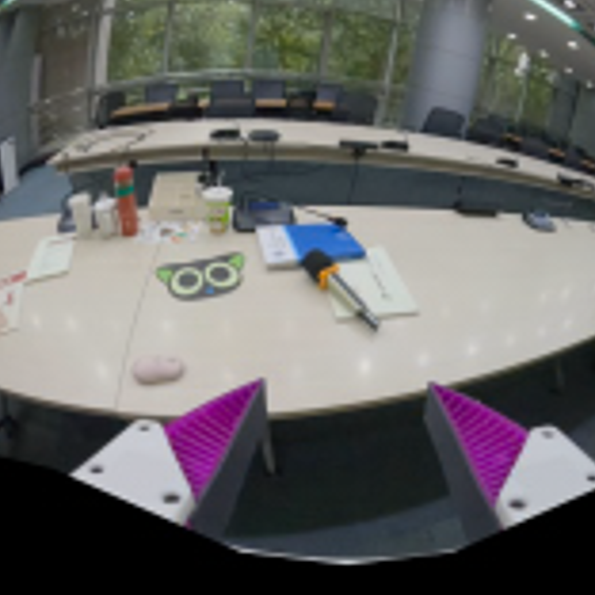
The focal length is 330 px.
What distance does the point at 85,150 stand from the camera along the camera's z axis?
6.005 ft

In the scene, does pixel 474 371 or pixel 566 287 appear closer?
pixel 474 371

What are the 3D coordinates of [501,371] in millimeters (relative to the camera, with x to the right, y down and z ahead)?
(469, 189, 667)

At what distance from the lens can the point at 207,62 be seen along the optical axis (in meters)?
4.30

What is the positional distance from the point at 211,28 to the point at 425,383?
18.925 feet

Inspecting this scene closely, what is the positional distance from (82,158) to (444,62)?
162.35 inches

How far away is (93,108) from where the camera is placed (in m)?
3.99

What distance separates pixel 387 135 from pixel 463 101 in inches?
80.56

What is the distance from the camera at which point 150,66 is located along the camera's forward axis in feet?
13.32

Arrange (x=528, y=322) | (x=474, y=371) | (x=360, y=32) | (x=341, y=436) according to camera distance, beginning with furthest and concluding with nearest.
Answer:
(x=360, y=32) > (x=341, y=436) > (x=528, y=322) > (x=474, y=371)

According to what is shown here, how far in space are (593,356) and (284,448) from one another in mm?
2163

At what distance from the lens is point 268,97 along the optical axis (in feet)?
13.64

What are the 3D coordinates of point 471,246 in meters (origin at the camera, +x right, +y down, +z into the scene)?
(0.639, -0.183, 1.108)

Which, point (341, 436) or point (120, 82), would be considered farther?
point (120, 82)

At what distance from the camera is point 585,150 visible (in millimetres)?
5807

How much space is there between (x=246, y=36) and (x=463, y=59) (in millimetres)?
3416

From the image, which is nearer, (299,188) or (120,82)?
(299,188)

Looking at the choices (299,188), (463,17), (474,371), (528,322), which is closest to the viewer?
(474,371)

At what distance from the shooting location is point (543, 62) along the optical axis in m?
4.58

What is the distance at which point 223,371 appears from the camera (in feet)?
2.09

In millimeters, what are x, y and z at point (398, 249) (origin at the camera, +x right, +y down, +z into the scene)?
(327, -153, 1044)

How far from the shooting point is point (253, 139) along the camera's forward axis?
1935 mm

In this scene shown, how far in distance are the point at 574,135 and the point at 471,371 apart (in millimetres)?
10066
